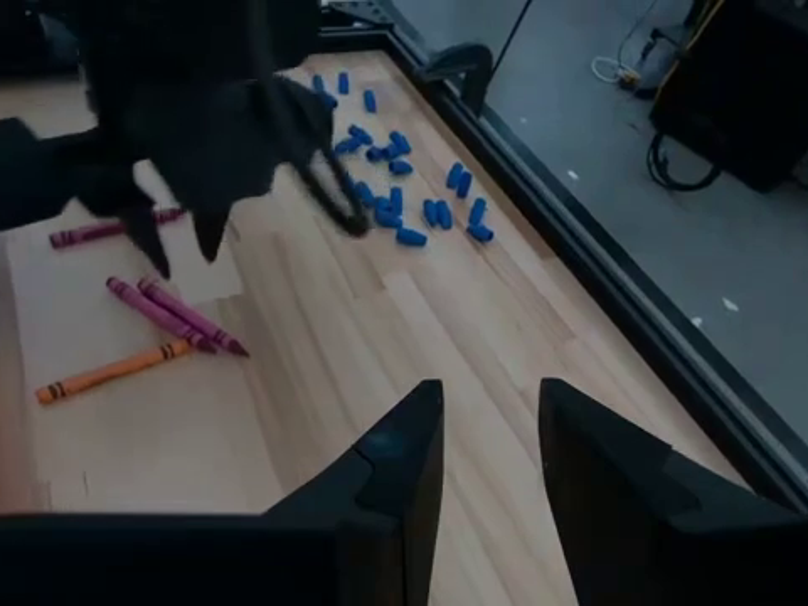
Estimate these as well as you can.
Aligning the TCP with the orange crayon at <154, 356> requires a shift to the left.
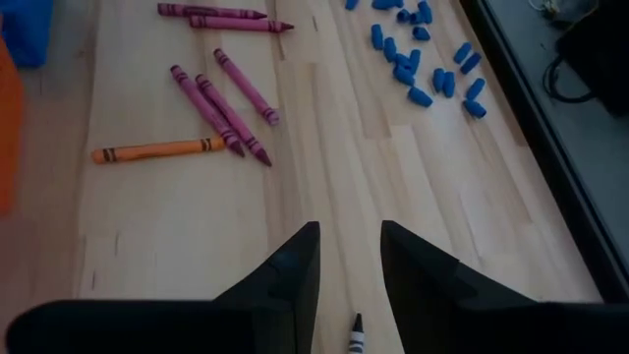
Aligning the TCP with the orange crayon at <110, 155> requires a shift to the left.
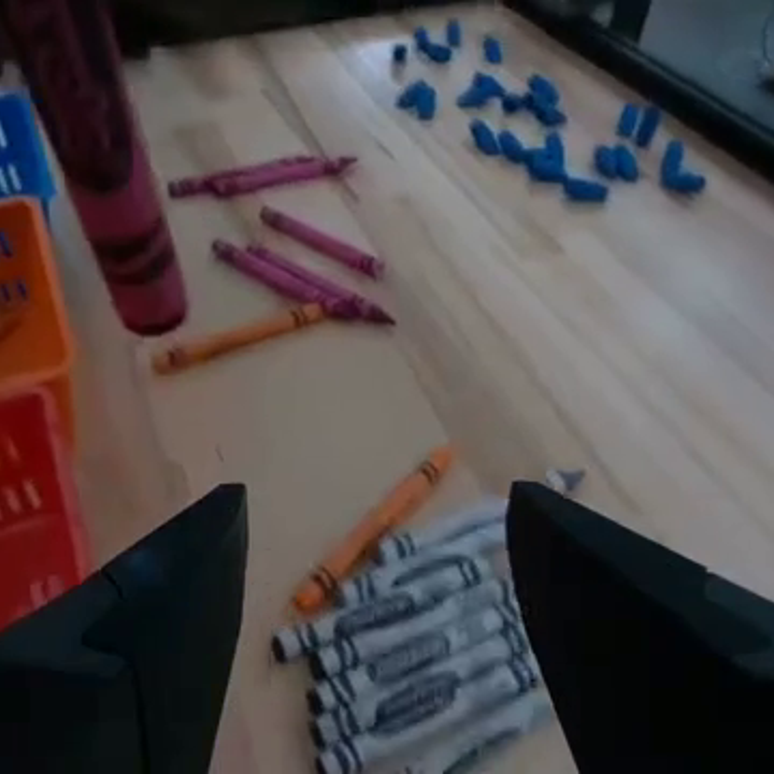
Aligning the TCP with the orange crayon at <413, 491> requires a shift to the right.
